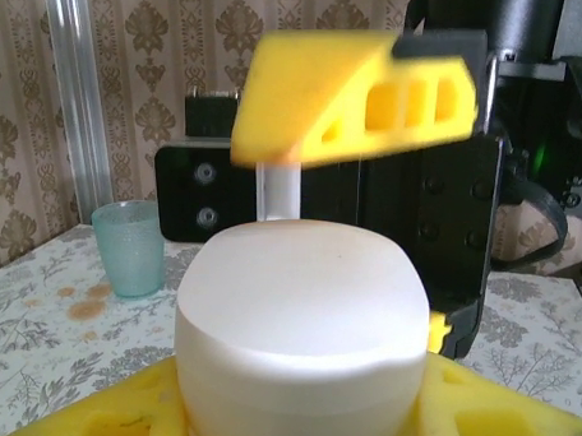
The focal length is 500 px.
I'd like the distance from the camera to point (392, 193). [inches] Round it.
Approx. 7 inches.

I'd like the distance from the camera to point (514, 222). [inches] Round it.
Approx. 26 inches.

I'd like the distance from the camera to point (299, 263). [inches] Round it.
Approx. 3 inches.

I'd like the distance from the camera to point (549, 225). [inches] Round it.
Approx. 25 inches.

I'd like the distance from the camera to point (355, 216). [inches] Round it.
Approx. 7 inches.

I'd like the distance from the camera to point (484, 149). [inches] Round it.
Approx. 6 inches.

